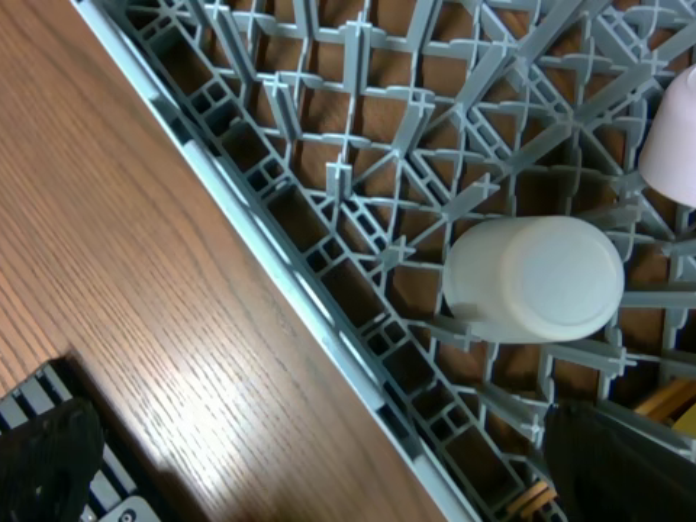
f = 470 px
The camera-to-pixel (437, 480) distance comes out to 21.9 centimetres.
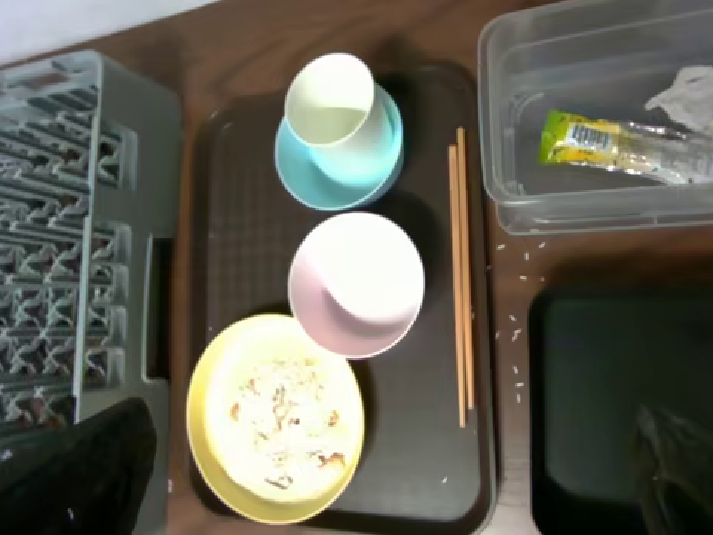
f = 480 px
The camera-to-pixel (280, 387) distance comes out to 45.8 centimetres.
